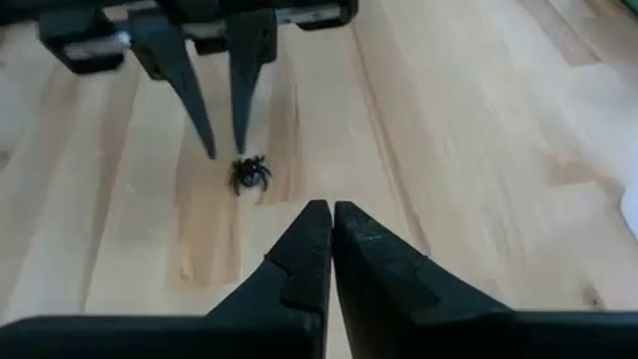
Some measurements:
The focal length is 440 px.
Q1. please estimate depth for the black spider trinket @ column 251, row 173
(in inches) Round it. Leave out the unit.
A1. 11

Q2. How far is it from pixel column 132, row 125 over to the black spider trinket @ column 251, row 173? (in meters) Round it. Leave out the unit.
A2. 0.11

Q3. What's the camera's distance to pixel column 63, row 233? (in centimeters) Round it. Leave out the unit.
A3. 27

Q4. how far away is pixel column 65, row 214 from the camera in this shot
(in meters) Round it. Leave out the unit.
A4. 0.28

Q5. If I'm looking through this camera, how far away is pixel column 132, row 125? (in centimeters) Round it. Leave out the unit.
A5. 33

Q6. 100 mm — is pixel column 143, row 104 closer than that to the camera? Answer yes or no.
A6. no

